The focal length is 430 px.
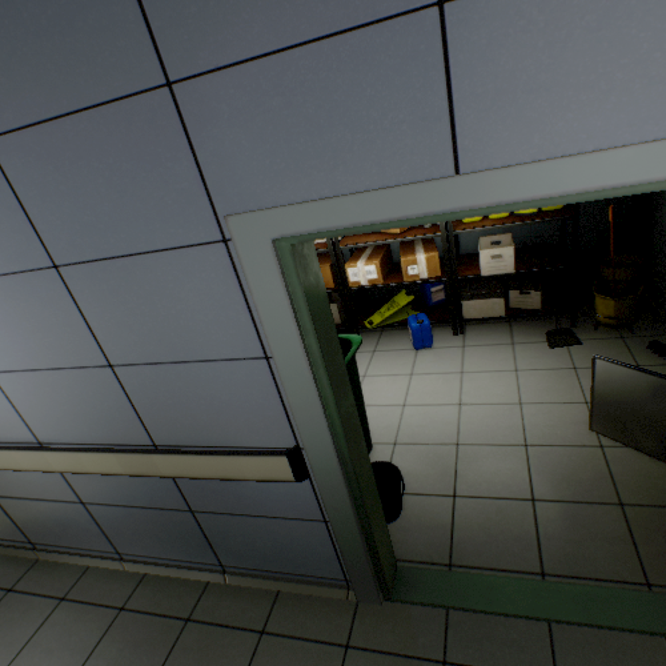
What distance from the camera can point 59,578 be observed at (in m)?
3.10

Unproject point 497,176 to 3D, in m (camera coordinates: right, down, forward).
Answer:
(0.46, -0.43, 1.15)

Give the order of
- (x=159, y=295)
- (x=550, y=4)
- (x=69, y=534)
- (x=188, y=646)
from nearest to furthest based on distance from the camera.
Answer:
(x=550, y=4) → (x=159, y=295) → (x=188, y=646) → (x=69, y=534)

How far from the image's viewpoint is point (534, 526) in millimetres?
2515

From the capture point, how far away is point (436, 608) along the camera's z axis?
226 centimetres

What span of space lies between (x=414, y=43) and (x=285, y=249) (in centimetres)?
71

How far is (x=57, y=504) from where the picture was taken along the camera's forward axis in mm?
2857

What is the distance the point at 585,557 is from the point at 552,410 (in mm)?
1277

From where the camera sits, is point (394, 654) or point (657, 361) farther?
point (657, 361)

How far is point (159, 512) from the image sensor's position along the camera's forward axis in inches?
101

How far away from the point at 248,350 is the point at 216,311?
0.20 meters

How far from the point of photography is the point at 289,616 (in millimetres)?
2437

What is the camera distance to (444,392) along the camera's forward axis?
12.8 feet

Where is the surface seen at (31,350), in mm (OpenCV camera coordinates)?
(-1446, 87, 2153)

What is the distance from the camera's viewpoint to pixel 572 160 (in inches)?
42.6

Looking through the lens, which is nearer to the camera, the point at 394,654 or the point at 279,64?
the point at 279,64

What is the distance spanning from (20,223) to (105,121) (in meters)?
0.64

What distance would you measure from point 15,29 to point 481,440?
3.34 m

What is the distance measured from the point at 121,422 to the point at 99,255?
3.03ft

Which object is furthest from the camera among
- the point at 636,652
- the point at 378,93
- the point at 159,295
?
the point at 636,652

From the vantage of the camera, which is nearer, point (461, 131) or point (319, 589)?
point (461, 131)

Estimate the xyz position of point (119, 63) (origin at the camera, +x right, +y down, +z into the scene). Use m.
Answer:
(-0.64, -0.82, 1.34)

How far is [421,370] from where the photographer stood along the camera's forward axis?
169 inches
